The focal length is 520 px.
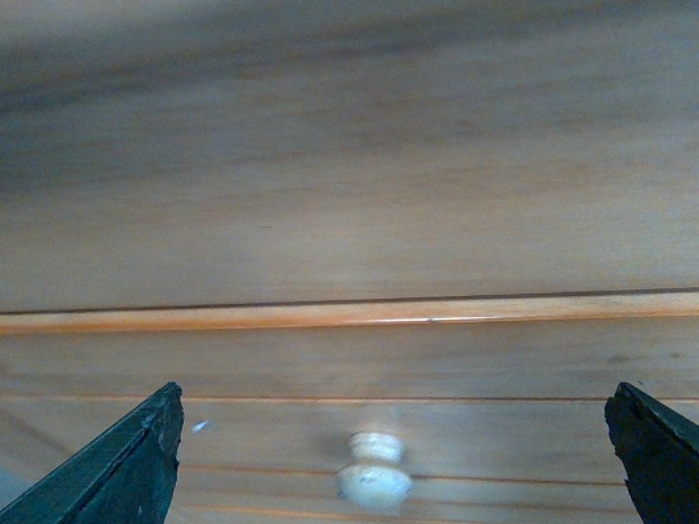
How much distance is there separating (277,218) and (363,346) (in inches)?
1.76

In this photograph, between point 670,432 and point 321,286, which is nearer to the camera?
point 670,432

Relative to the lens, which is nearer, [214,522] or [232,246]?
[232,246]

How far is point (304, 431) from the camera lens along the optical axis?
0.173 meters

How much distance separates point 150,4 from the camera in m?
0.066

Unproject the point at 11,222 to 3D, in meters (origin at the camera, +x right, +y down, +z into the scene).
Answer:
(-0.069, -0.008, 0.105)

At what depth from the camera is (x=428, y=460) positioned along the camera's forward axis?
0.181 meters

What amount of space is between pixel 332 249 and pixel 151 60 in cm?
4.6

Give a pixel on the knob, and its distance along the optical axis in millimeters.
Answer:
[373, 469], 158 millimeters

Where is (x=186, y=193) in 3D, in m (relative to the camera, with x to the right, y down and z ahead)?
(-0.029, -0.012, 0.093)

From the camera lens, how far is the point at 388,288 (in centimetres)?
11.0

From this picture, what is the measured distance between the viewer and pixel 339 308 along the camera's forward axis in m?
0.118

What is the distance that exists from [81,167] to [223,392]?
8.7 centimetres

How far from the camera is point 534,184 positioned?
83 mm

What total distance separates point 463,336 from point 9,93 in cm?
9.7

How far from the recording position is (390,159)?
82mm

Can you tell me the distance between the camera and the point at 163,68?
0.240 feet

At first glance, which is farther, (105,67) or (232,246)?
(232,246)
